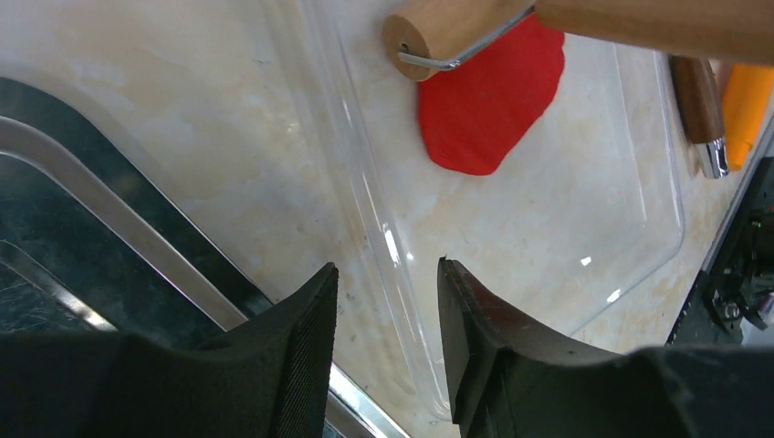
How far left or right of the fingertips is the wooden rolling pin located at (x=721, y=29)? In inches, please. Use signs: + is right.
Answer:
3.8
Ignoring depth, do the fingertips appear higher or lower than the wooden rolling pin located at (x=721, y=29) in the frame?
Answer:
lower
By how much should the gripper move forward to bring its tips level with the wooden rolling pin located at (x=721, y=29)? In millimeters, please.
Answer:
35
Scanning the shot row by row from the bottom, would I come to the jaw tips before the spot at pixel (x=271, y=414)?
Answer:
no
